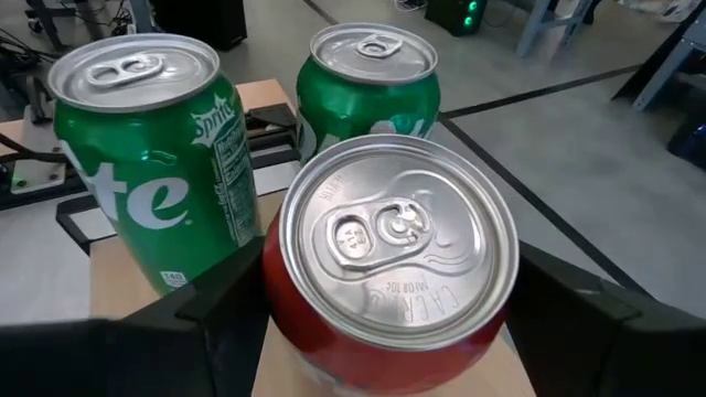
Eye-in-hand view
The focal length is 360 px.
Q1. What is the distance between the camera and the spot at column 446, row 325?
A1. I'd estimate 2.9 in.

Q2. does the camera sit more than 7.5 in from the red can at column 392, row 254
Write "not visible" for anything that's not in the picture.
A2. no

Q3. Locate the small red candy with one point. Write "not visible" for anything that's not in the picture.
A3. not visible

